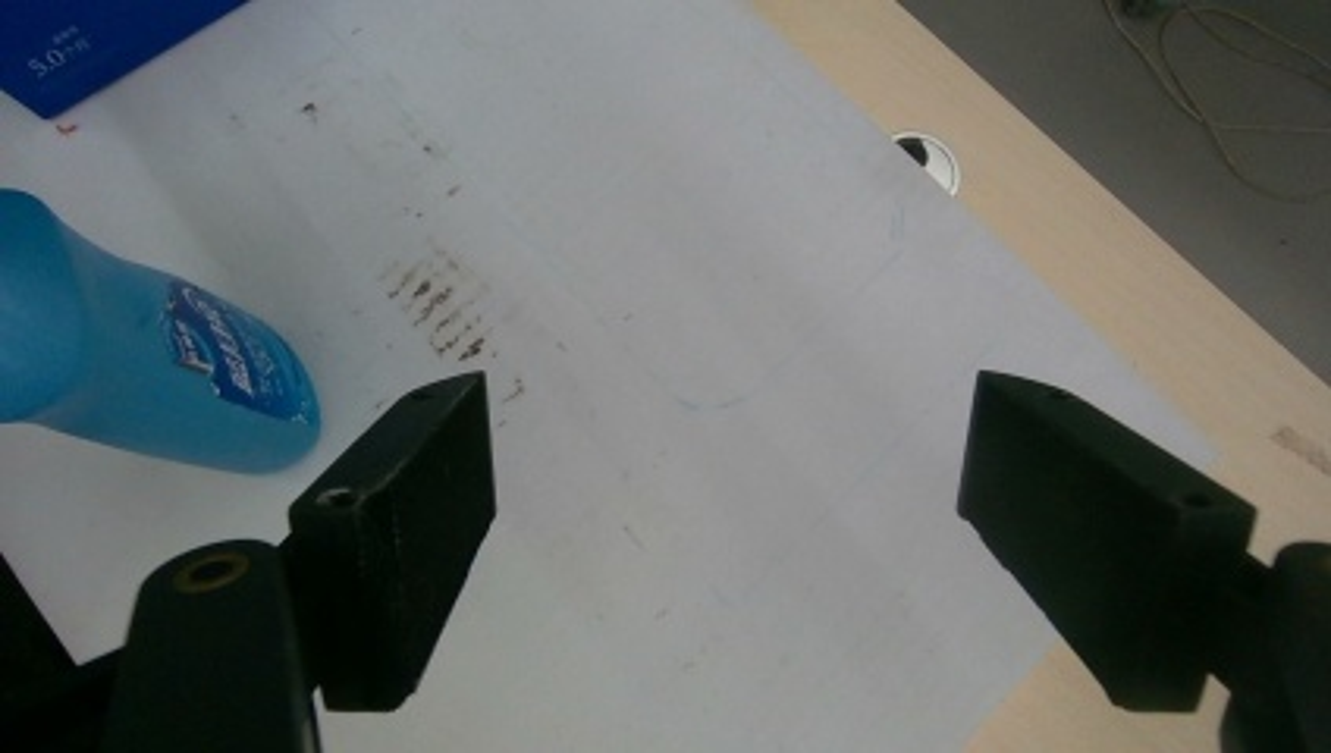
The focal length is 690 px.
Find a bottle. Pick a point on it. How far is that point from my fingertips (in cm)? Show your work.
Where the fingertips would meet: pixel (718, 415), depth ≈ 11.2 cm
Bottle: pixel (142, 378), depth ≈ 23.1 cm
Ahead = object depth - fingertip depth = 23.1 - 11.2 = 11.9 cm
Right of the fingertips ≈ -18.7 cm
Down from the fingertips ≈ -0.6 cm
Distance = √(ahead² + right² + down²) = √(11.9² + (-18.7)² + (-0.6)²) = 22.2 cm
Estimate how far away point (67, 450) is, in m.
0.35
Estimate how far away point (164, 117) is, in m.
0.40
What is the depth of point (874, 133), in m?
0.41
